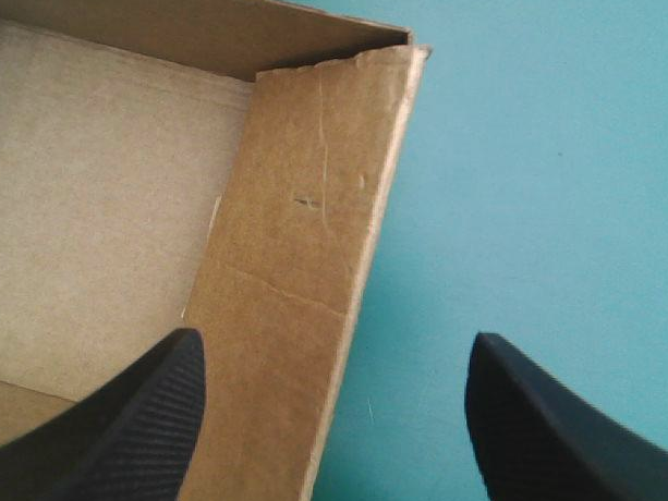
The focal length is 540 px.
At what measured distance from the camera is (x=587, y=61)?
0.887ft

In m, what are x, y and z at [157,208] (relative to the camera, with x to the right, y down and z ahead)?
(-0.083, -0.020, 0.254)

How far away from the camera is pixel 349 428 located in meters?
0.267

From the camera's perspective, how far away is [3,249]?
25.2cm

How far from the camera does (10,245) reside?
0.252 meters

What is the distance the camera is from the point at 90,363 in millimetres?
250

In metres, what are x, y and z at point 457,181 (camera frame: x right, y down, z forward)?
(0.062, -0.035, 0.271)

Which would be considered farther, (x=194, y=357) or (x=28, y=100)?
(x=28, y=100)

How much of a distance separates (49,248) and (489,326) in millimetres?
213

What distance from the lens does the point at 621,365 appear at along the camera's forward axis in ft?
0.864

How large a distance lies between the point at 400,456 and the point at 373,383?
3.6 cm

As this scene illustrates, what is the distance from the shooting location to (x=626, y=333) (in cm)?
26.4

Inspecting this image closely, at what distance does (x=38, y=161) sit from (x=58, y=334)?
0.268ft

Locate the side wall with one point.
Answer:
(299,243)

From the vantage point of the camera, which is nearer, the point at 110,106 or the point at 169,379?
the point at 169,379

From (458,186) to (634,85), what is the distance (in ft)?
0.330

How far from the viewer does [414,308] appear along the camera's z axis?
0.882 ft
